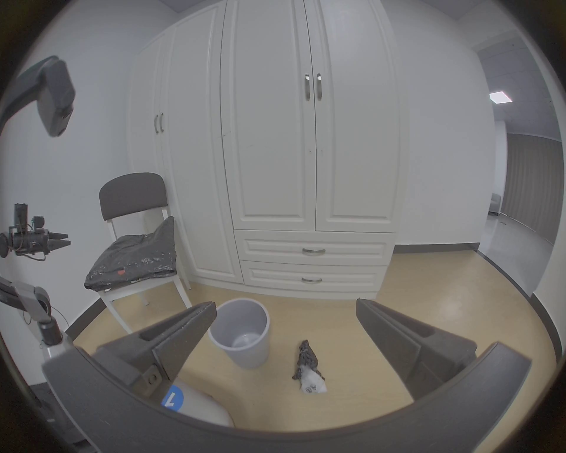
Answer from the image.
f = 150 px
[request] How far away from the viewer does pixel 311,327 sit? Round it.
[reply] about 27 inches
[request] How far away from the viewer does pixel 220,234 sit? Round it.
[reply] about 31 inches
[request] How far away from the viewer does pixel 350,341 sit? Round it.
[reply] about 23 inches
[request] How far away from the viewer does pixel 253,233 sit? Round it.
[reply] about 29 inches
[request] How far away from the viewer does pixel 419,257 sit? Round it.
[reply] about 43 inches
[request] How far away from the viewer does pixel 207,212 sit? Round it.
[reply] about 29 inches
